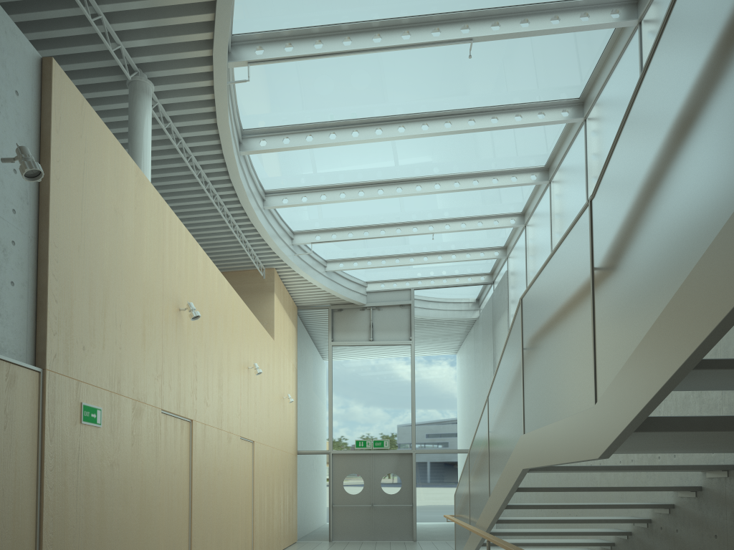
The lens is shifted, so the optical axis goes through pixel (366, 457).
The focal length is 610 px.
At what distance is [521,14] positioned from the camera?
6.15m

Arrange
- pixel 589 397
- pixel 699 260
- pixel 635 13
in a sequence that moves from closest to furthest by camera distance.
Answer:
pixel 699 260, pixel 589 397, pixel 635 13

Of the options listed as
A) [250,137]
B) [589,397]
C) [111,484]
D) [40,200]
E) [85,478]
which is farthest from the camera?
[250,137]

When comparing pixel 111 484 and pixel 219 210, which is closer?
pixel 111 484

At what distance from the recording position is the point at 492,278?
575 inches

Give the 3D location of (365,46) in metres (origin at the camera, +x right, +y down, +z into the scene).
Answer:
(-0.01, -4.18, 6.19)

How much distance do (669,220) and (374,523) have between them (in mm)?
12642

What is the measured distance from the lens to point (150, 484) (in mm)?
5580

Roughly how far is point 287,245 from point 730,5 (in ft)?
32.9

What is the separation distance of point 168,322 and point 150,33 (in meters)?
2.52

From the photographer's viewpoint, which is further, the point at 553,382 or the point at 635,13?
the point at 635,13

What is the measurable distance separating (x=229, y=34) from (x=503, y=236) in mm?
7979

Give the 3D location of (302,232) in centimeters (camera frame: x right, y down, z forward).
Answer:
(-121, -418, 1132)

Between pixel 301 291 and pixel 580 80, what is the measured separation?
7.36m

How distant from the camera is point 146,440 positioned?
18.0 ft

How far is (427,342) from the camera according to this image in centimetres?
1461

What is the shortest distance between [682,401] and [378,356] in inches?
391

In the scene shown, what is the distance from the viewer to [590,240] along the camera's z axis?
2.90m

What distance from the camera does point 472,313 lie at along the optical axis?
14604mm

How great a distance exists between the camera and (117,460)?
489cm

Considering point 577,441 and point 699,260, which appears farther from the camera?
point 577,441

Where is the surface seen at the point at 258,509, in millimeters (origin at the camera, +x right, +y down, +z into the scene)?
(-1812, 875, 10162)

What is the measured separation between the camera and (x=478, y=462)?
6617 millimetres
